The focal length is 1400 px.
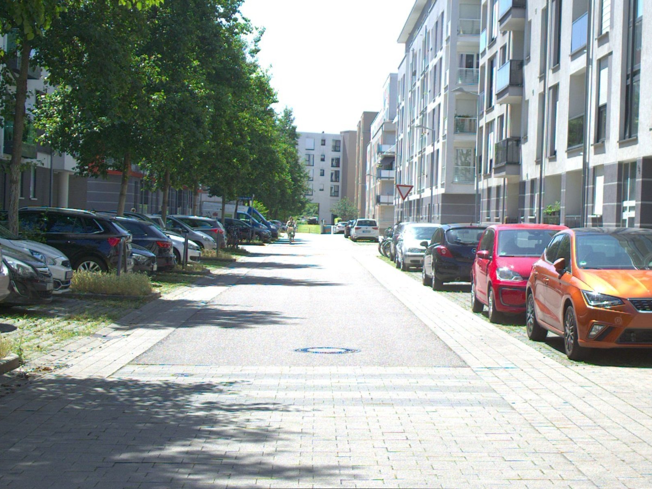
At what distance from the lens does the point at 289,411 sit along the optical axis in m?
11.2

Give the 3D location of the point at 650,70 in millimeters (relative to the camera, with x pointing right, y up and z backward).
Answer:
(7603, 4056, -32651)

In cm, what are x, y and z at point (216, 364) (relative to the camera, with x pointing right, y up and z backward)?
(-117, -127, -1488)

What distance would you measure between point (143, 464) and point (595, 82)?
34.3 metres

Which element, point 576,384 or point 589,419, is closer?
point 589,419

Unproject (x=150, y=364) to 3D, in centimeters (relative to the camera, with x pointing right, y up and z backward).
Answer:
(-183, -125, -1459)

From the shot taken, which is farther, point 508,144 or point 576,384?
point 508,144

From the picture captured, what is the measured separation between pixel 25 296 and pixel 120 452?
11177 mm

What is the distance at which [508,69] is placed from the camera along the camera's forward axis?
5833cm

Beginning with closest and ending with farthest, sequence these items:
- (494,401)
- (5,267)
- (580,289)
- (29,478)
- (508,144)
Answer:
(29,478)
(494,401)
(580,289)
(5,267)
(508,144)

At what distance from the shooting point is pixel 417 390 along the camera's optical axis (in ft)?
41.6

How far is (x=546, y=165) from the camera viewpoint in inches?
1877

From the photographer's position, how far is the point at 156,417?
10676mm

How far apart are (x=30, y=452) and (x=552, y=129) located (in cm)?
3961

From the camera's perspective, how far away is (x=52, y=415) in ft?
34.9

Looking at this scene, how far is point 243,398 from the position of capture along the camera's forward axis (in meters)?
12.1

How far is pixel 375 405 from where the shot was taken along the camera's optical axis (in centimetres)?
1154

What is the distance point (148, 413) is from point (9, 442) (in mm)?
1689

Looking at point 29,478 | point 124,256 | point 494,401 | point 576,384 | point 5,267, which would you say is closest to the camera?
point 29,478

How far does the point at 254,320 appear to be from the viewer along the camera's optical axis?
70.0ft

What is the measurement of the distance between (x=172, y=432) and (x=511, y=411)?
292cm

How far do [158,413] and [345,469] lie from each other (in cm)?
268

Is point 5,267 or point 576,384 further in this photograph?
point 5,267
